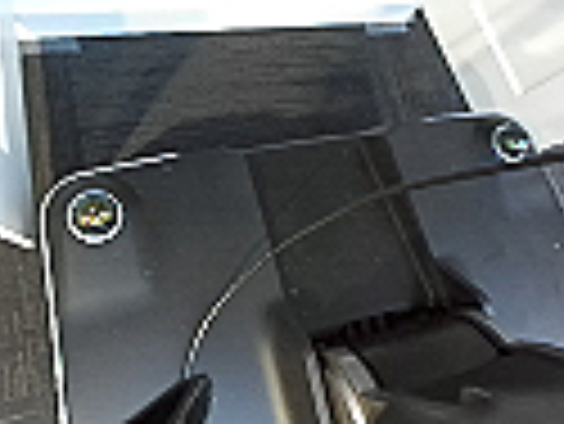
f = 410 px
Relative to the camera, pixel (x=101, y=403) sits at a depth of 35 cm.
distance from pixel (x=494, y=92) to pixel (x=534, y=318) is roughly 47 cm
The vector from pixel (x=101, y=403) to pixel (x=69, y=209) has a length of 19 cm.
